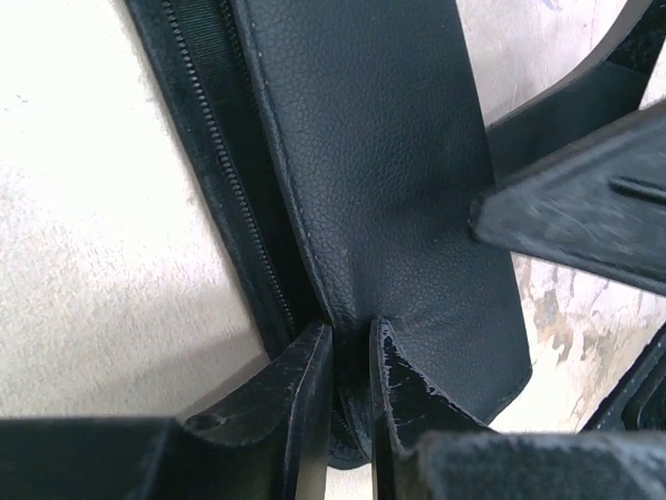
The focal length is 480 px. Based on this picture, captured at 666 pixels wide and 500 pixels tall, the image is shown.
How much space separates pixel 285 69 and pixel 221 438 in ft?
0.310

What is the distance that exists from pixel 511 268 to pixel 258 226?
0.100 metres

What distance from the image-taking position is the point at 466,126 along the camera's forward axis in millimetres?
163

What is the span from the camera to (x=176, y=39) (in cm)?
12.7

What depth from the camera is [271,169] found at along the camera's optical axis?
136 mm

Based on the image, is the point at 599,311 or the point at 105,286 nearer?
the point at 105,286

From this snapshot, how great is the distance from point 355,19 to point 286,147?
44 mm

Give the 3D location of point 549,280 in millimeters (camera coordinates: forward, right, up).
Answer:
(246, 116, -16)

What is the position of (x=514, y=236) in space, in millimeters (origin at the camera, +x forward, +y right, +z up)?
(118, 46, 4)

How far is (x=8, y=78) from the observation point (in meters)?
0.114

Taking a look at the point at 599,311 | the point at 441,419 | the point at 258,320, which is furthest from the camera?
the point at 599,311

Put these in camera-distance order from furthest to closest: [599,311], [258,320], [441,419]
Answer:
[599,311] > [258,320] > [441,419]

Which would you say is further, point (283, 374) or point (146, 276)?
point (146, 276)

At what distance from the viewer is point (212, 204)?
0.138 metres

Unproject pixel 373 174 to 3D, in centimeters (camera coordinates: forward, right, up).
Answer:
(14.3, 1.2, 2.2)

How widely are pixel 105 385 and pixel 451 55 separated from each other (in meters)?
0.143

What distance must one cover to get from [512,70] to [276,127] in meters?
0.146

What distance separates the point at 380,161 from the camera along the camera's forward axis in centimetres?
14.4

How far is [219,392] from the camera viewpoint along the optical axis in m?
0.146

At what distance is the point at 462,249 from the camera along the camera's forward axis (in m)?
0.165

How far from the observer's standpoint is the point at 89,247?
0.125m

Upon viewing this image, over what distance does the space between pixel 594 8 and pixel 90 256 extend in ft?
0.938

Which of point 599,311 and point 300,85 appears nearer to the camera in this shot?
point 300,85
